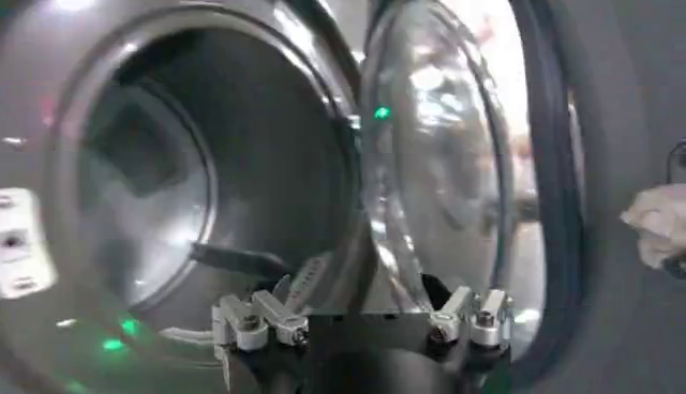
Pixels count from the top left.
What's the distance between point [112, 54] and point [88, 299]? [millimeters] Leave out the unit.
229
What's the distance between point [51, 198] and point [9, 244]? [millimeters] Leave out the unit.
45
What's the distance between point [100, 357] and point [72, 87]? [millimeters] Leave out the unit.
245
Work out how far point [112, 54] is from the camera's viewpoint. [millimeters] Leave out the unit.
332
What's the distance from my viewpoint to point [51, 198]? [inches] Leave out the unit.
11.7
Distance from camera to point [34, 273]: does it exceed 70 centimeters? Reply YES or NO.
NO
